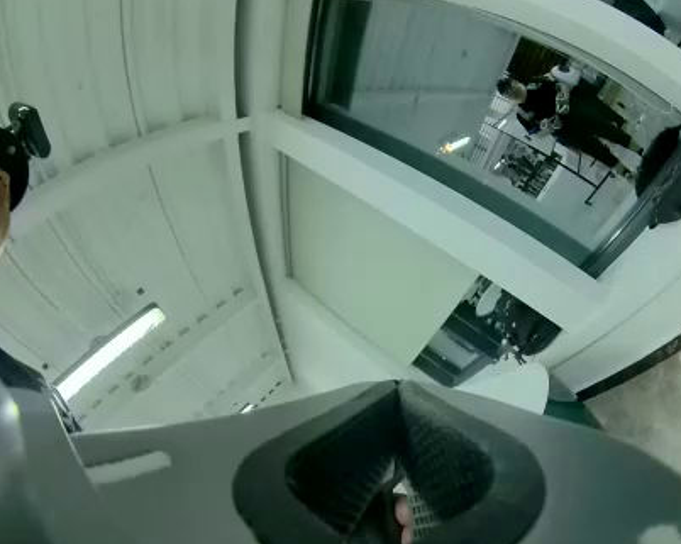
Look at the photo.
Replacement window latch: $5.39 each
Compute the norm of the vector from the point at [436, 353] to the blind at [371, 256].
Just about 1.11 meters.
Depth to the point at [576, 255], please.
Estimated at 0.90 meters.
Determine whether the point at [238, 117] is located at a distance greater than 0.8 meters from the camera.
yes
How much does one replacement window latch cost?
$5.39
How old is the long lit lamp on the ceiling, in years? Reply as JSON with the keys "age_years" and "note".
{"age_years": null, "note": "The photo doesn't show how old the lamp is, so I can't tell."}
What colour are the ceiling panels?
White
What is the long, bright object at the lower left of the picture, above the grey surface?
A ceiling light
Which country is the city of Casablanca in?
Casablanca is in Morocco.
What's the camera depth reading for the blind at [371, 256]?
Close to 1.62 meters.
